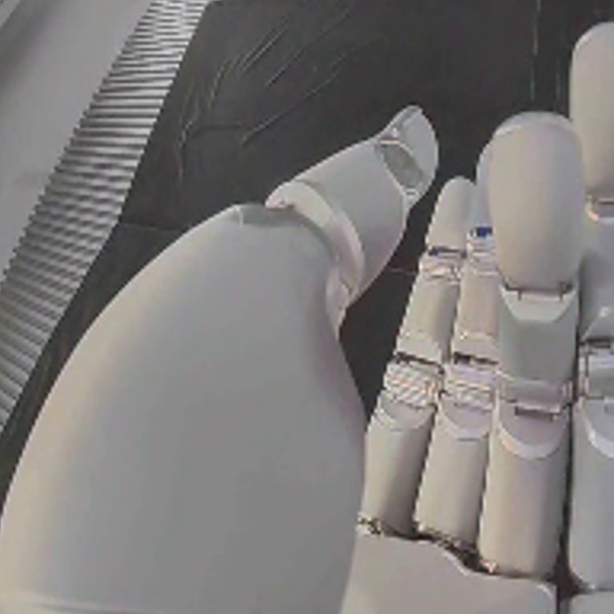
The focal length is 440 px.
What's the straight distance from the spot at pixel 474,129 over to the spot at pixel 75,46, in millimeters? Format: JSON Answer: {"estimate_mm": 1734}
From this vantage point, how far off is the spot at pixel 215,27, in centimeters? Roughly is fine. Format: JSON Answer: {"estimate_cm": 129}
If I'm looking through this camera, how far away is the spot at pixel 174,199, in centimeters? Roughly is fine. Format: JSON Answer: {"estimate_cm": 107}
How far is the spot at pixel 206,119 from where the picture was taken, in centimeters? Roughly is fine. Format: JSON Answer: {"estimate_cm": 114}
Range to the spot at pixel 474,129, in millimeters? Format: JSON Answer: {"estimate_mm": 825}
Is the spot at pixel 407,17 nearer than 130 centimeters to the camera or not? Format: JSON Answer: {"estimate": true}
